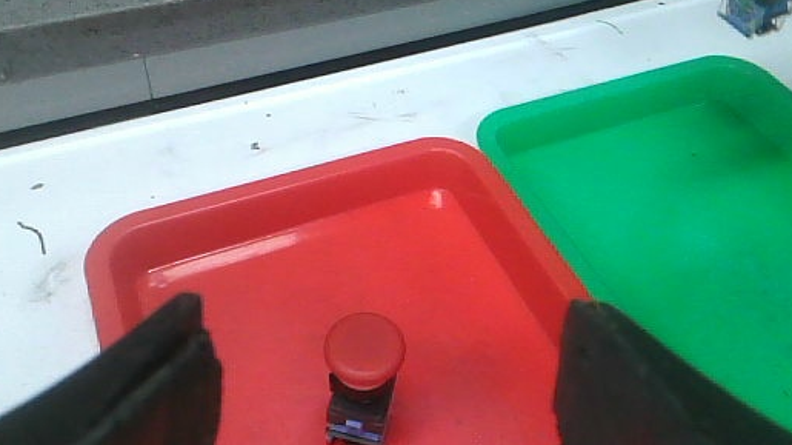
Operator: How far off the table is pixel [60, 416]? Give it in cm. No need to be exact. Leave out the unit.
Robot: 30
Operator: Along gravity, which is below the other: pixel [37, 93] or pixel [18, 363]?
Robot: pixel [18, 363]
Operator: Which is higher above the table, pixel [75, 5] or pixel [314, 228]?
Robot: pixel [75, 5]
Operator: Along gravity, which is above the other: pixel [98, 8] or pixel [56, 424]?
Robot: pixel [56, 424]
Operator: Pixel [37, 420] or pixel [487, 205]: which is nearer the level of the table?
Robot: pixel [487, 205]
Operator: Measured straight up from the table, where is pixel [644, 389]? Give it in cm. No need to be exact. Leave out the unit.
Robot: 29
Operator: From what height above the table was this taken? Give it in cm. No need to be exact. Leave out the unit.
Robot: 37
